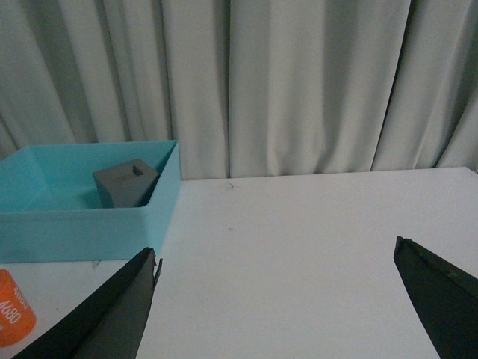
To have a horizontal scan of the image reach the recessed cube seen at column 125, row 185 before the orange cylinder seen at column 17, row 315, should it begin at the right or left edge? right
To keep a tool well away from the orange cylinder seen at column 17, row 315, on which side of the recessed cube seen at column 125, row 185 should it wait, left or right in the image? right
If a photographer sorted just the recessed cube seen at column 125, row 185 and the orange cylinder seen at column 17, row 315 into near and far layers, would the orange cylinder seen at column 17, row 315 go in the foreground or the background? the foreground
